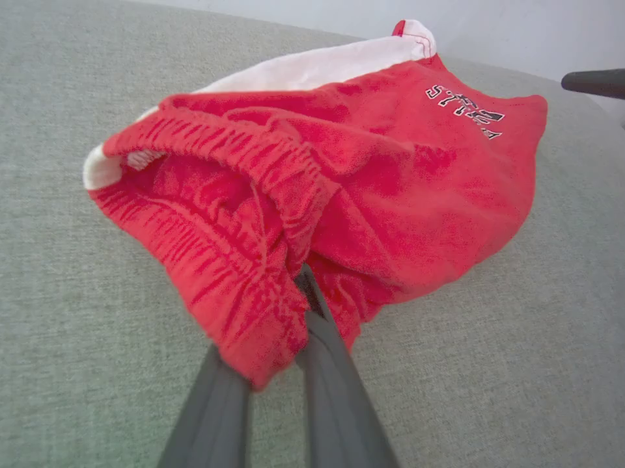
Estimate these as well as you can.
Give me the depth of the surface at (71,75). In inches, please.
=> 7 inches
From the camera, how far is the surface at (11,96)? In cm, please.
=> 15 centimetres
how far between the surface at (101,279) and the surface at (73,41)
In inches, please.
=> 7 inches
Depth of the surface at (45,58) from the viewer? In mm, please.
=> 169 millimetres
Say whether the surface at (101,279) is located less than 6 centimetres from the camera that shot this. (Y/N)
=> N
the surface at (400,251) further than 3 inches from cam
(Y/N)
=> Y
